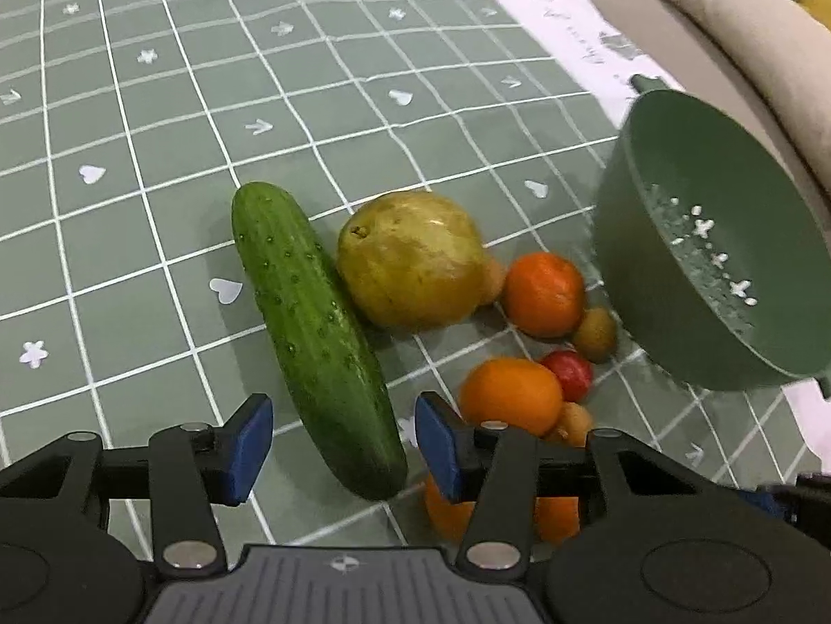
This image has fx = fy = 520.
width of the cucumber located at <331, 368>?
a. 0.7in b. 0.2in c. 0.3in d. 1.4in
d

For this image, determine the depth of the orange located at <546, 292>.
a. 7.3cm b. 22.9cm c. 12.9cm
b

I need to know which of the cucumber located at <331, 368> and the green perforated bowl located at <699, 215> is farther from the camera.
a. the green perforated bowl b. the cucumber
a

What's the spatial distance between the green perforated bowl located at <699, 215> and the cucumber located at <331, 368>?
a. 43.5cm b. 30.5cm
b

